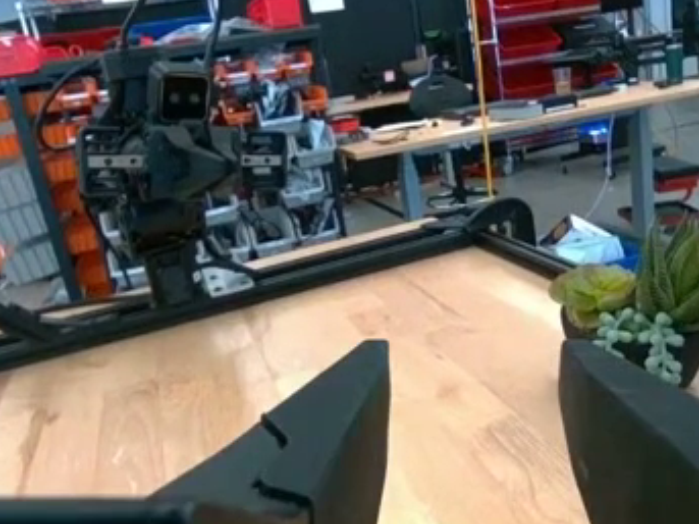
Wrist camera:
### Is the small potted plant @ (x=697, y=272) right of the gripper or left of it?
Right.

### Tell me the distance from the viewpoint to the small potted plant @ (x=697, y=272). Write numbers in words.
Forty centimetres.

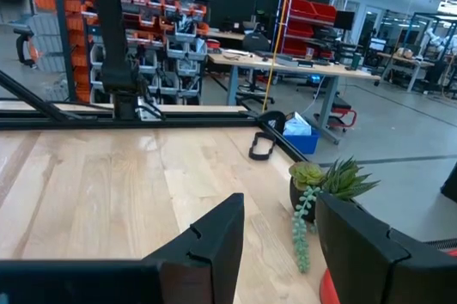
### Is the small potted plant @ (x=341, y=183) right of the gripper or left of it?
Right.

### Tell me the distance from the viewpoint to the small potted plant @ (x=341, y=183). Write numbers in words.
Forty-two centimetres.

